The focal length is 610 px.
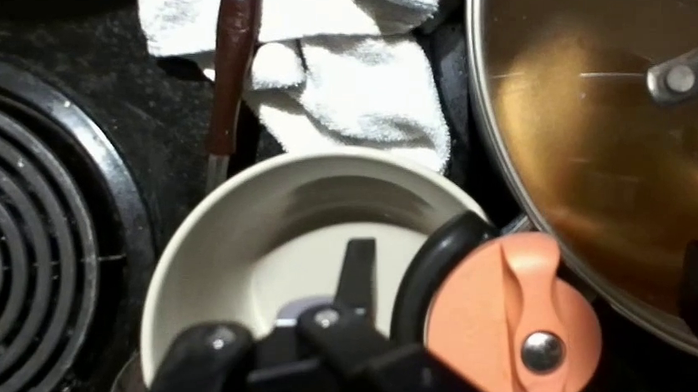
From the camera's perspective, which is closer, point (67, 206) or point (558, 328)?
point (558, 328)

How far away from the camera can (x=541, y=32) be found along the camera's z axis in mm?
271

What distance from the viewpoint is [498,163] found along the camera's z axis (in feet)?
0.710

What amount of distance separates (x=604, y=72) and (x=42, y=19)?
0.277 metres

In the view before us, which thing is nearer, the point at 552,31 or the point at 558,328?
the point at 558,328

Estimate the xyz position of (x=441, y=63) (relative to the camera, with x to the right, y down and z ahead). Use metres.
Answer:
(0.047, -0.067, 0.305)

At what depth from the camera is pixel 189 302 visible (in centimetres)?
26.5

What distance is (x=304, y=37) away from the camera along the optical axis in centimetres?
27.9

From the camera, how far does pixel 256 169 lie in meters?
0.239

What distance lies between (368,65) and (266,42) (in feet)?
0.160

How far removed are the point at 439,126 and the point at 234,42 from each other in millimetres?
100

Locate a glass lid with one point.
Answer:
(584, 145)

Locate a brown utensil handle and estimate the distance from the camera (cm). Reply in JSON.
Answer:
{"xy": [238, 44], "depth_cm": 28.2}

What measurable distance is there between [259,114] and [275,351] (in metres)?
0.210

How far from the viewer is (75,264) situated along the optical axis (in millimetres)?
317

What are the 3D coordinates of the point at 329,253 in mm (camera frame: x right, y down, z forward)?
(-9, 29, 310)

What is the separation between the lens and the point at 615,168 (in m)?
0.281

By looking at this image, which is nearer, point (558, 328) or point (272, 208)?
point (558, 328)

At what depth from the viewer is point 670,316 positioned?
8.32 inches
